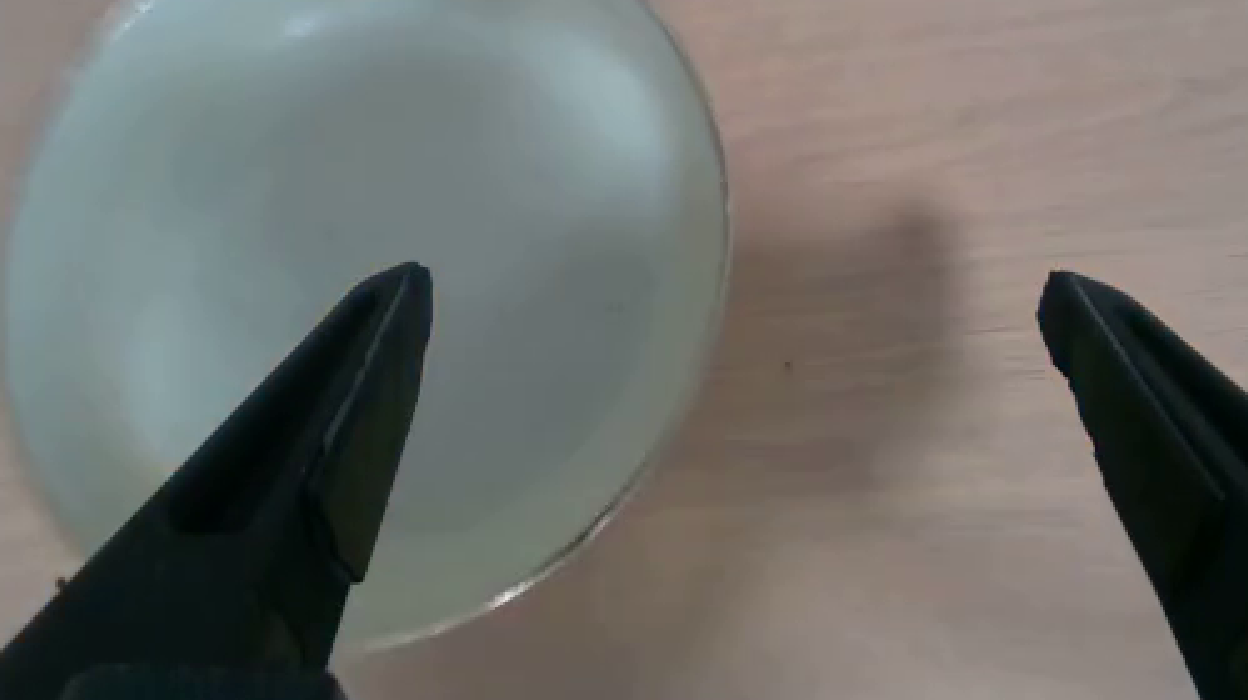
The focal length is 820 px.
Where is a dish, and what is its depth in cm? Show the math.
Position in the image: (361, 236)
Edges: (41, 143), (699, 375)
Size in pixels = sqrt((699 - 41)^2 + (375 - 143)^2) = 698 px
Actual size ≈ 14.6 cm
Depth = focal length * actual size / size in pixels = 820 * 14.6 / 698 = 17.2 cm
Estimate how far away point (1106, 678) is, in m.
0.136
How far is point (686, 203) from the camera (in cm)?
16.8
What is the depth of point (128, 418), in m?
0.163
